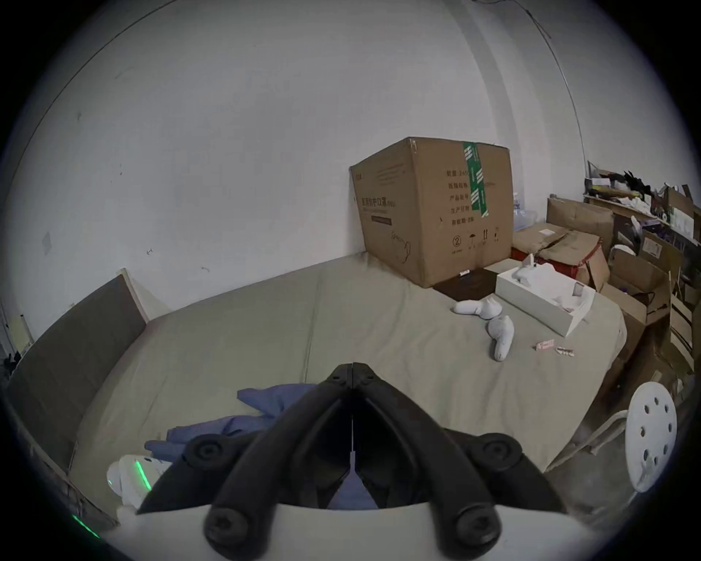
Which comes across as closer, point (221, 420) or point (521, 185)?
point (221, 420)

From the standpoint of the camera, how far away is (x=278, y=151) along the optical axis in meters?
0.89

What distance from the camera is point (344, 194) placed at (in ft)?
3.51

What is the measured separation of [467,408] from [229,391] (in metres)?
0.50

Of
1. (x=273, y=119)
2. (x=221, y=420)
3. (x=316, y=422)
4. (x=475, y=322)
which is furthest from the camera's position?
(x=273, y=119)

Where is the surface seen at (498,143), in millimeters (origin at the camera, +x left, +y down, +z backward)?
(-1258, -1171, -1210)

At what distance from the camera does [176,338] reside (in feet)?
2.12

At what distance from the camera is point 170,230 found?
83.3 centimetres

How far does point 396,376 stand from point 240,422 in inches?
12.28

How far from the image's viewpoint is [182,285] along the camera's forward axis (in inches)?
37.32

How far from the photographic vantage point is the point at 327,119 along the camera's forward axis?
2.907 feet

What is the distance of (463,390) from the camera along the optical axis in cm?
30.6

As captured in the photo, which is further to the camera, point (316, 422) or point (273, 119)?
point (273, 119)

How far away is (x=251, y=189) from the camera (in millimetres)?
917

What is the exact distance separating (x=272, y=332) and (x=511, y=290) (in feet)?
2.37

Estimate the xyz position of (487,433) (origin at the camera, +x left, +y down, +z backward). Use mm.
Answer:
(-212, 236, -216)

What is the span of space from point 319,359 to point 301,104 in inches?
46.59

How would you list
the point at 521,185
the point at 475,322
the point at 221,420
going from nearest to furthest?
the point at 221,420, the point at 475,322, the point at 521,185

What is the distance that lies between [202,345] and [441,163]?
3.248 ft

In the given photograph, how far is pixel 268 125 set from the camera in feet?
2.68

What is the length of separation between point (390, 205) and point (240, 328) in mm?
707

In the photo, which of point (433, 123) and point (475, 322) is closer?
point (475, 322)

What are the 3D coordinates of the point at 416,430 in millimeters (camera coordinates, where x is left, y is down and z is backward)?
(-22, 49, -55)
